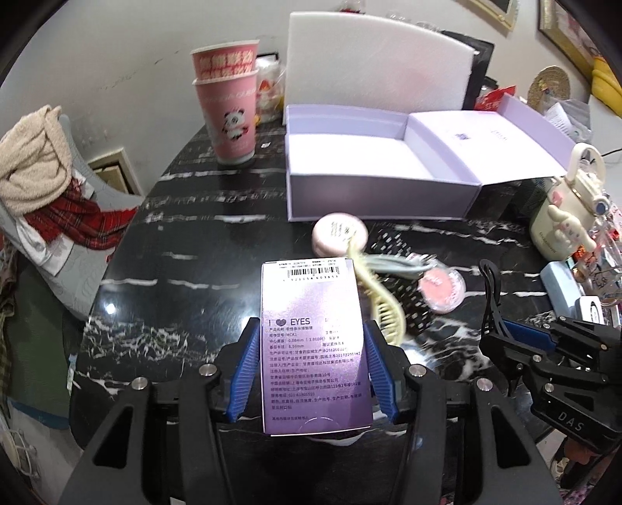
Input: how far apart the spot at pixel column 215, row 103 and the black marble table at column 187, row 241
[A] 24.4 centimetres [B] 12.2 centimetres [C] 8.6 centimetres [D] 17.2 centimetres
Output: D
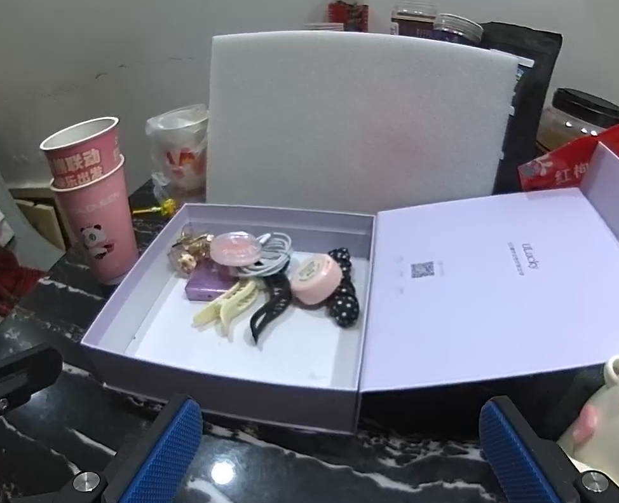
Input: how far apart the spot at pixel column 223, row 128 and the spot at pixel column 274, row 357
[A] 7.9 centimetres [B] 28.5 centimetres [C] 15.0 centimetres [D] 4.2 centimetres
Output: B
